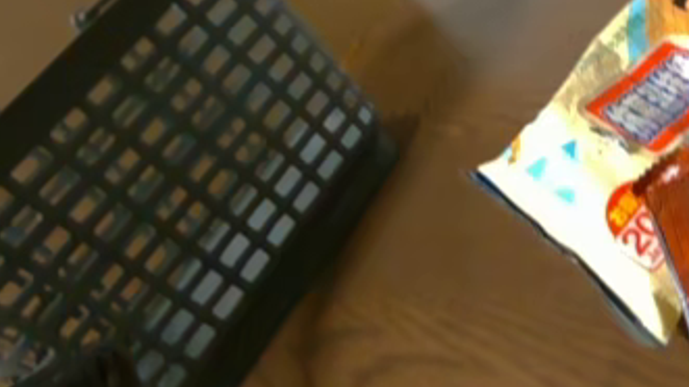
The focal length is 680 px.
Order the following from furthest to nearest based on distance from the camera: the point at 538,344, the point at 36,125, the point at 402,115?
the point at 402,115 → the point at 36,125 → the point at 538,344

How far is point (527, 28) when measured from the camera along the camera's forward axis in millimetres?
610

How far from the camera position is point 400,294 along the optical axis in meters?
0.470

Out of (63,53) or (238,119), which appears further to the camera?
(238,119)

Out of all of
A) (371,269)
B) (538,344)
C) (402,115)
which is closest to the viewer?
(538,344)

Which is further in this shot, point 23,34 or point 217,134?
point 23,34

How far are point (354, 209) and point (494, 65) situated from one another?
0.605 feet

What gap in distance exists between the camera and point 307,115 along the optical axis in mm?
595

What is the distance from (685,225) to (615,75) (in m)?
0.103

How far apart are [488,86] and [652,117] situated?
0.302m

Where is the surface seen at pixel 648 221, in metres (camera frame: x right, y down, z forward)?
(0.126, 0.012, 0.266)

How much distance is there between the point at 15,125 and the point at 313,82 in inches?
9.00

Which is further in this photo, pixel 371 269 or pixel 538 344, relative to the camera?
pixel 371 269

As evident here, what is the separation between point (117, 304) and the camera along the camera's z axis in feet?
1.735

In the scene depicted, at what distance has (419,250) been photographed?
491 millimetres

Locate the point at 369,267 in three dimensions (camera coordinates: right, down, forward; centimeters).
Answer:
(2.2, 5.7, 53.6)

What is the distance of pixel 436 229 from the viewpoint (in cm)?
49.3

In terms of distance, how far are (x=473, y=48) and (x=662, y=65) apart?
0.375m

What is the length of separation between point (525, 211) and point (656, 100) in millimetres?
82

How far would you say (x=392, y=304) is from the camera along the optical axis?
472mm

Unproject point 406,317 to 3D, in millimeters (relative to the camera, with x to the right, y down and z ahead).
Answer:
(42, 80, 447)

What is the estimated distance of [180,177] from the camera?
54.3cm

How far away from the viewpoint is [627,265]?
26.5 cm
